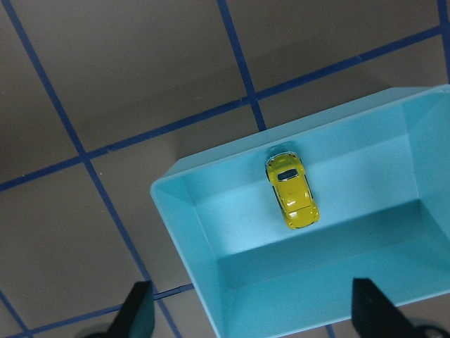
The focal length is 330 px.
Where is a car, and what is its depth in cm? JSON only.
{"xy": [285, 170], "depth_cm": 40.7}
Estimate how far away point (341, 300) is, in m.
0.41
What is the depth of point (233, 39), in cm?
39.3
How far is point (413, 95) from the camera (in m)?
0.31
